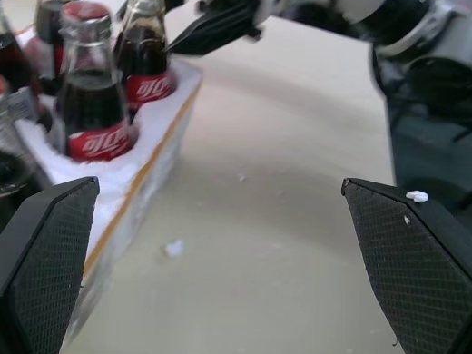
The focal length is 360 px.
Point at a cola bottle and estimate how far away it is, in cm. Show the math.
Location: (93, 119)
Opposite edges: (86, 1), (95, 160)
Apparent size = sqrt((95 - 86)^2 + (160 - 1)^2) = 159 px
Actual size: about 9.8 cm
Distance from the camera = focal length * actual size / apparent size = 360 * 9.8 / 159 = 22.2 cm
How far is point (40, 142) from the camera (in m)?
0.241
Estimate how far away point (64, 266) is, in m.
0.077
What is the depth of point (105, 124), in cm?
23.1
